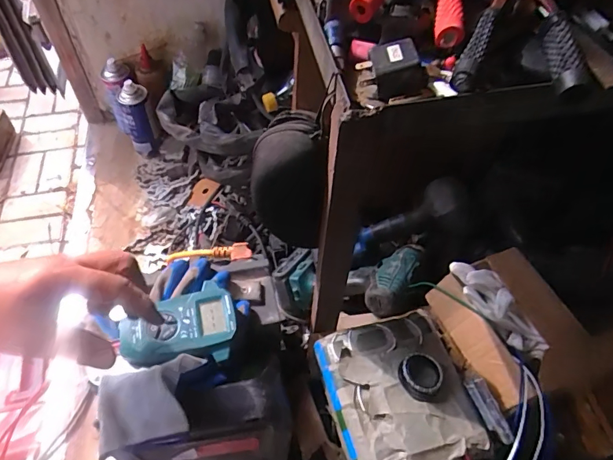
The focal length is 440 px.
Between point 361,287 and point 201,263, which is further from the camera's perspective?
point 361,287

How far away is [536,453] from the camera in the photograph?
0.438 metres

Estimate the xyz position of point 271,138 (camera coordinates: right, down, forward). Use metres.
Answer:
(-0.029, -0.073, 0.351)

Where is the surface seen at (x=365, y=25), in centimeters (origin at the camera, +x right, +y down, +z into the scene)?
(4.4, -15.4, 33.7)

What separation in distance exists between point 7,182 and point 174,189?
0.752 m

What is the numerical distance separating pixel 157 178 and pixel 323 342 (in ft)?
2.064

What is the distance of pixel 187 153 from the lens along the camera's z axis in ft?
3.222

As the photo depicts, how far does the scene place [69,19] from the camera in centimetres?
85.6

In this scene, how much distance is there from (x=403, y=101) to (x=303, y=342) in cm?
45.8

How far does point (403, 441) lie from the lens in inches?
16.26

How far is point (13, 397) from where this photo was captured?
788mm

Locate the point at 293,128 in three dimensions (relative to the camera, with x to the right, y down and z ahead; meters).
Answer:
(-0.011, -0.078, 0.342)

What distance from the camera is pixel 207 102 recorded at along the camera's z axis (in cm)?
93.1

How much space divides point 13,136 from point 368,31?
145.0 centimetres

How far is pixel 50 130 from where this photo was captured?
146.3 centimetres

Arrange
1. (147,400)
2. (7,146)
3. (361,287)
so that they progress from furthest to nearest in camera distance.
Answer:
(7,146) → (361,287) → (147,400)

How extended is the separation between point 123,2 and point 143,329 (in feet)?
2.438

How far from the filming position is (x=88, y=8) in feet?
2.762

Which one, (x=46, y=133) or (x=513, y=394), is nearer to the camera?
(x=513, y=394)

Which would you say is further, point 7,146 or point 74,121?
point 74,121

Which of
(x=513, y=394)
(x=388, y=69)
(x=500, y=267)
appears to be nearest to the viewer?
(x=388, y=69)

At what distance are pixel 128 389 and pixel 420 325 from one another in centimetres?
29.8

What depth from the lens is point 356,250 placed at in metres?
0.664
